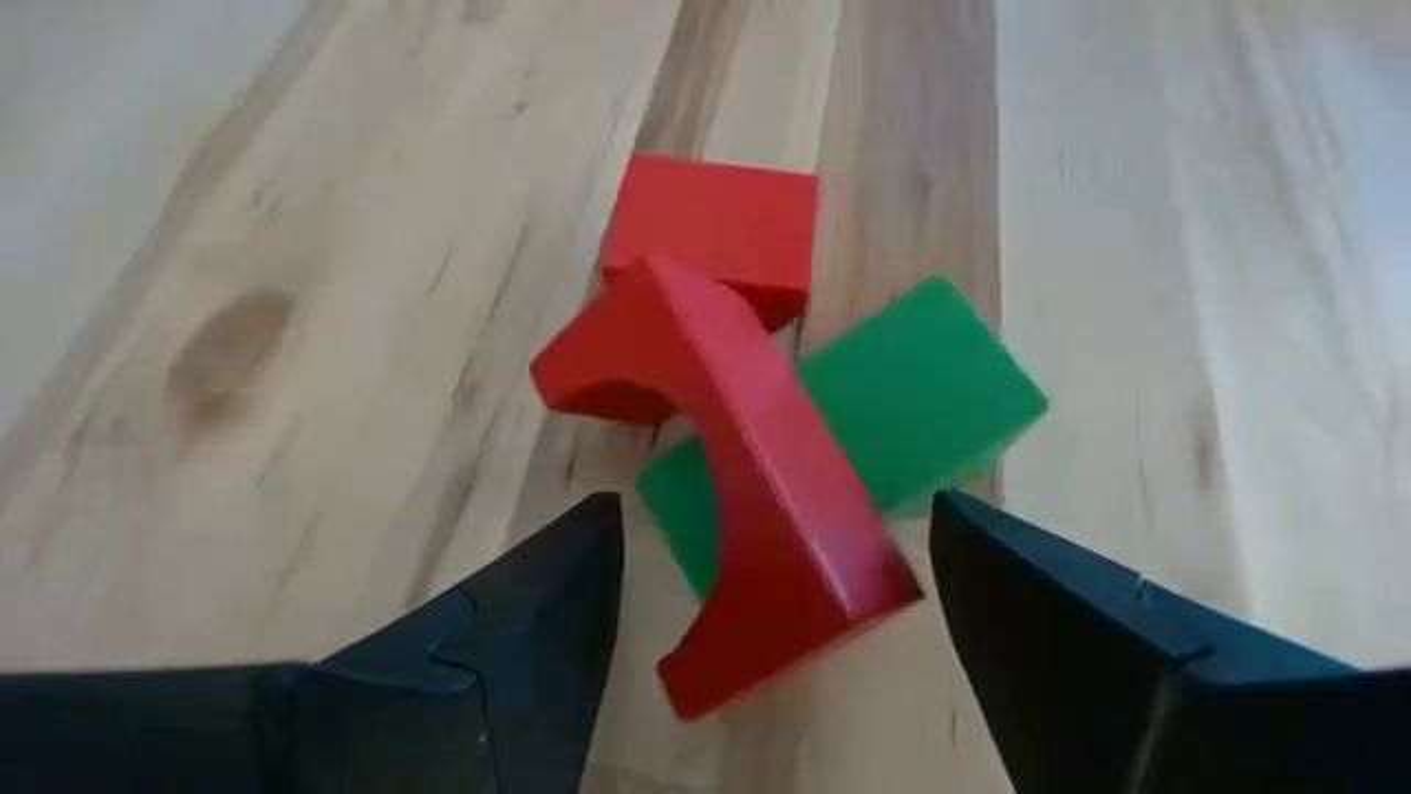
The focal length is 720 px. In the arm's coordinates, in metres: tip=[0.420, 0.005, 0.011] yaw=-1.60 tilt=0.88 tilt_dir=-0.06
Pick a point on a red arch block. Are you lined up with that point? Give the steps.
Red arch block: at (739, 497)
Where the gripper would land, going straight down: (789, 520)
Gap right in the picture: about -0.009 m
Gap up in the picture: about -0.003 m
Picture right, in the arm's axes = (cos(yaw), sin(yaw)) = (cos(-1.60), sin(-1.60)) = (-0.029, -1.000)
Picture up, in the arm's axes = (-sin(yaw), cos(yaw)) = (1.000, -0.029)
Move = gap right * picture right + gap up * picture up = -0.009 * (-0.029, -1.000) + (-0.003) * (1.000, -0.029) = (-0.003, 0.009) m
Target = tip + move = (0.420, 0.005) + (-0.003, 0.009) = (0.417, 0.014) m
Distance to move = sqrt((-0.003)^2 + 0.009^2) = 0.009 m
Lined up (within 0.02 m)? 0.009 < 0.02, so yes
